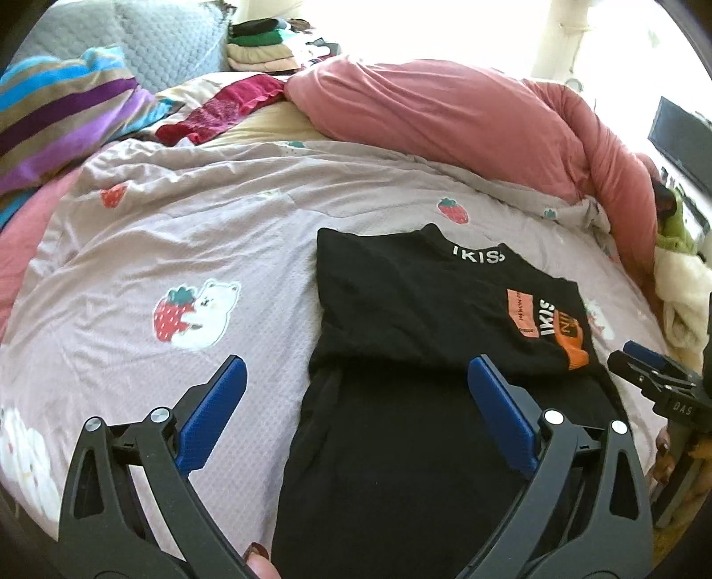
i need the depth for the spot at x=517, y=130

approximately 0.43 m

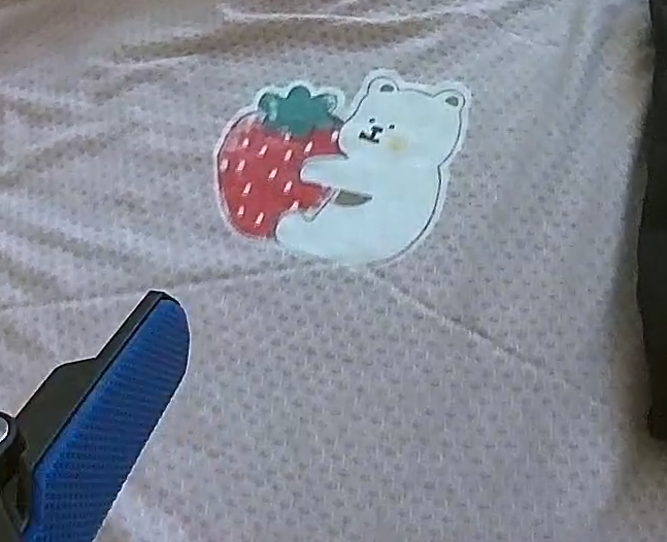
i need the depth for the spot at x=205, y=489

approximately 0.18 m

